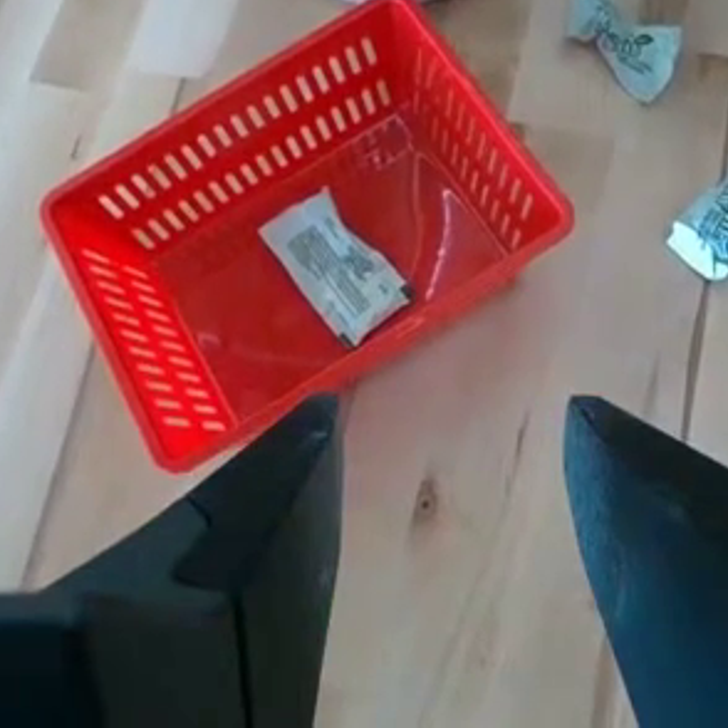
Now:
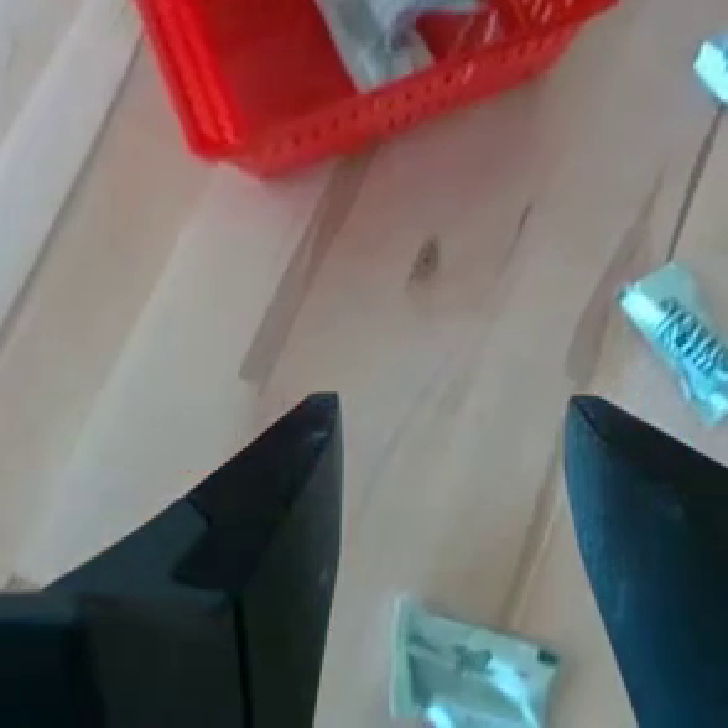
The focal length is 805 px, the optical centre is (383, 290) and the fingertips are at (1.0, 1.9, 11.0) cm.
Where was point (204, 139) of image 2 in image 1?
[168, 447]
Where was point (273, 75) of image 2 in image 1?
[238, 324]
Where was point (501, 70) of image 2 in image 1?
[475, 291]
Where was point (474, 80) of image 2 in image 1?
[449, 307]
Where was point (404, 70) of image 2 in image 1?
[375, 301]
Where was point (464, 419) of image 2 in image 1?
[497, 669]
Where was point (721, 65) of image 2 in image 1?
[697, 243]
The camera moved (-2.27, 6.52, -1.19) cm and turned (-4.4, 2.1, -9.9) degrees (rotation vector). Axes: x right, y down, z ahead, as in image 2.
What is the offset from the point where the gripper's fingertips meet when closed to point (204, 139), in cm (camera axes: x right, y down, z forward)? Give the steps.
Same point in image 1: (168, 447)
Lens distortion: small
Corrected for the turn = (168, 447) rotated by (4.4, -2.1, 9.9) degrees = (120, 344)
Parallax in y = 344 - 139 = 205 px
Pixels from centre = 344 - 290 = 54 px
Depth = (focal length × move down - pixels from centre × move ahead) / parallax = (805 × 6.52 - 54 × (-1.19)) / 205 = (5248.6 - (-64.26)) / 205 = 5312.86 / 205 = 25.9 cm
Right of the camera = (x - centre x) × depth / focal length = (204 - 383) × 25.9 / 805 = -5.8 cm
Down from the camera = (y - centre y) × depth / focal length = (139 - 290) × 25.9 / 805 = -4.9 cm
Offset = (right, down, depth) - fingertips = (-5.8, -4.9, 25.9) - (1.0, 1.9, 11.0) = (-6.8, -6.8, 14.9) cm
Is that point where the fingertips would close? no
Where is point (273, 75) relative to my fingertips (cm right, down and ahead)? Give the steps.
Same point in image 1: (238, 324)
Lens distortion: small
Corrected for the turn = (238, 324) rotated by (4.4, -2.1, 9.9) degrees = (209, 234)
Parallax in y = 234 - 75 = 159 px
Pixels from centre = 234 - 290 = -56 px
Depth = (focal length × move down - pixels from centre × move ahead) / parallax = (805 × 6.52 - (-56) × (-1.19)) / 159 = (5248.6 - 66.64) / 159 = 5181.96 / 159 = 32.6 cm
Right of the camera = (x - centre x) × depth / focal length = (273 - 383) × 32.6 / 805 = -4.5 cm
Down from the camera = (y - centre y) × depth / focal length = (75 - 290) × 32.6 / 805 = -8.7 cm
Offset = (right, down, depth) - fingertips = (-4.5, -8.7, 32.6) - (1.0, 1.9, 11.0) = (-5.5, -10.6, 21.6) cm
Is that point where the fingertips would close? no
